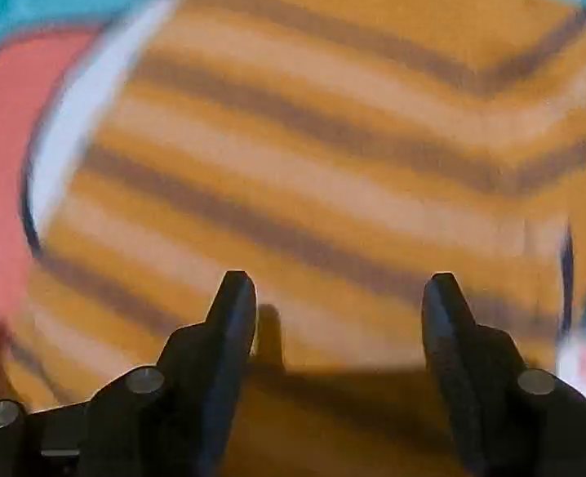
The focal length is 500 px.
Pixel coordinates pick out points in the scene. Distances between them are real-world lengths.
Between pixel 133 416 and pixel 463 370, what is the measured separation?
59mm

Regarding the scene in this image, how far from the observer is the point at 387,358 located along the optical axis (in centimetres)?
14.6

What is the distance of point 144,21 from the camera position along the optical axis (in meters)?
0.241

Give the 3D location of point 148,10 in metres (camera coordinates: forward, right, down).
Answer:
(0.244, -0.081, -0.120)

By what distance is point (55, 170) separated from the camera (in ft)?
0.695

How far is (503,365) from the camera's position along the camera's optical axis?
0.087 metres

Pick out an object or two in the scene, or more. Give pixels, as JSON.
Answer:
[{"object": "garment", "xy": [346, 121]}]

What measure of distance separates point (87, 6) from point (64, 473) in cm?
26.2

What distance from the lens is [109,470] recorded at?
0.212 feet

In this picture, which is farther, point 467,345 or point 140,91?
point 140,91

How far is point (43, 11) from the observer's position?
0.260 metres

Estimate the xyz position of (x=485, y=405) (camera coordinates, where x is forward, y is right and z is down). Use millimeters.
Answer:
(79, 32, 30)

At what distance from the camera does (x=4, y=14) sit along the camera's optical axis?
0.265 meters

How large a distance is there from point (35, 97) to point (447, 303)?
8.96 inches

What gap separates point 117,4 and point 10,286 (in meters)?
0.164

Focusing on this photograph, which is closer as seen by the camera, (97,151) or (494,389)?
(494,389)

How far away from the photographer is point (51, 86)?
0.765 feet
